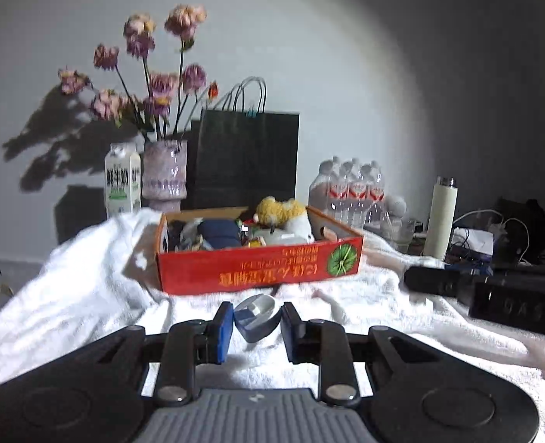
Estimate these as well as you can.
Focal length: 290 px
**Estimate the distance that separates the spot at pixel (129, 44) and the spot at pixel (441, 321). Report lengths in cm. Tell me briefly.**
Around 71.7cm, point to point.

**Which is nearer in depth, the spot at pixel (197, 34) or the spot at pixel (446, 409)? Tell me briefly.**
The spot at pixel (446, 409) is the nearer one.

**In terms of depth, which comes first from the camera: the spot at pixel (414, 60) or the spot at pixel (441, 321)? Tell me briefly.**
It looks like the spot at pixel (441, 321) is nearer.

**Depth comparison between the spot at pixel (142, 307) and the spot at pixel (129, 44): which is farther? Tell me briefly.**
That's the spot at pixel (129, 44).

**Is distance camera to the spot at pixel (143, 96) smaller than 45cm? True or false?**
False.

